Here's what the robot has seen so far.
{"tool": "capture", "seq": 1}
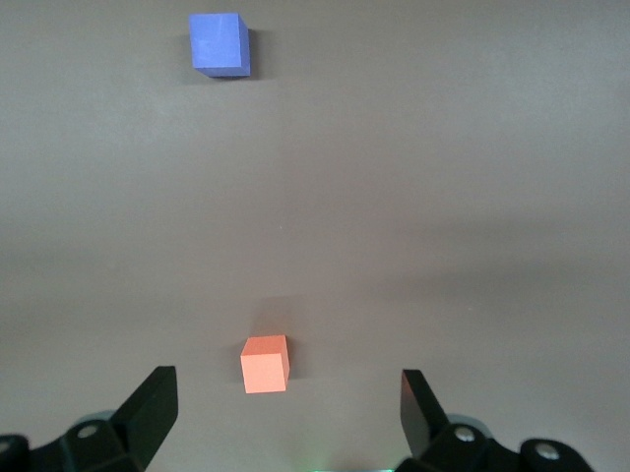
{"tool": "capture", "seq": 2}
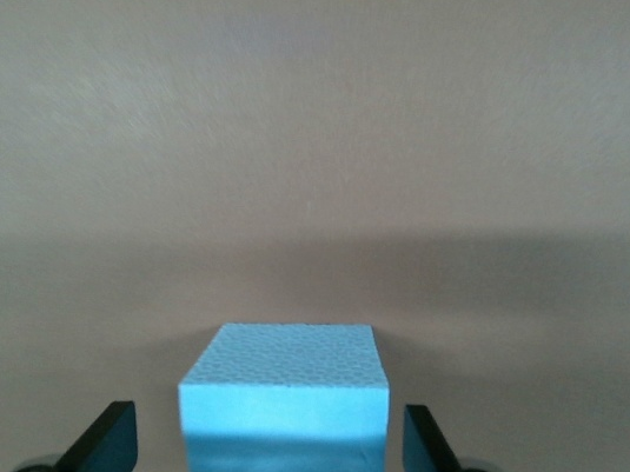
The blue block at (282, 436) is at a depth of 12.9 cm.
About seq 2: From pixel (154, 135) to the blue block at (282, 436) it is 12.1 cm.
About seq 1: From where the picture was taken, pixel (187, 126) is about 53.8 cm away.
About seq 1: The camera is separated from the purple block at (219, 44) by 45.9 cm.
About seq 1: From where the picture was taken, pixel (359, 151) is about 54.3 cm away.
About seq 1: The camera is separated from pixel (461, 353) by 61.5 cm.
